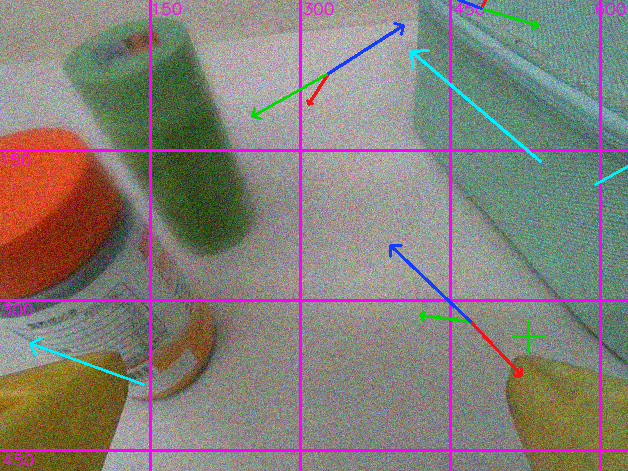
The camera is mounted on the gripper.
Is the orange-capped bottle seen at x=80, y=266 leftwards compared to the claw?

Yes

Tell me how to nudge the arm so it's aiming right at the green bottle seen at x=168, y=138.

Left by 2.4 inches; up by 1.5 inches

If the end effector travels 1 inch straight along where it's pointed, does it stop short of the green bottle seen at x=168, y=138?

Yes

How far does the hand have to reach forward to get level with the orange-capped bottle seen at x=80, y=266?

0.8 inches

